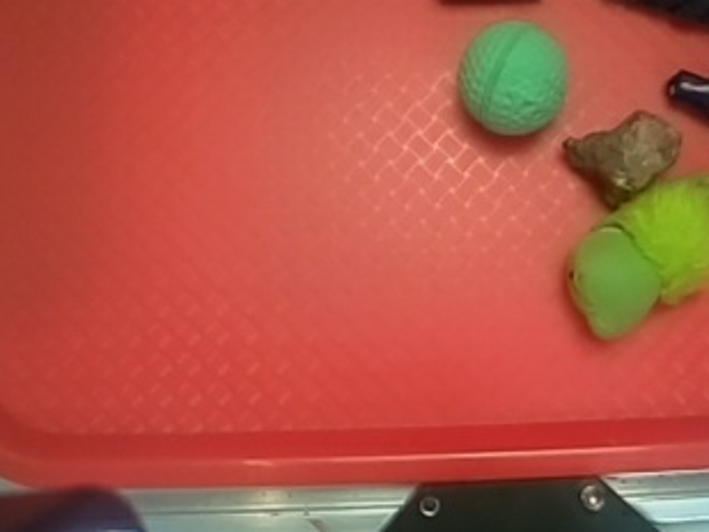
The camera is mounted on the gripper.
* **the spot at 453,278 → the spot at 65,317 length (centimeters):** 15.8
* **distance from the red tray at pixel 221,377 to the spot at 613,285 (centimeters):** 15.8
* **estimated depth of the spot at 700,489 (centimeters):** 28.1
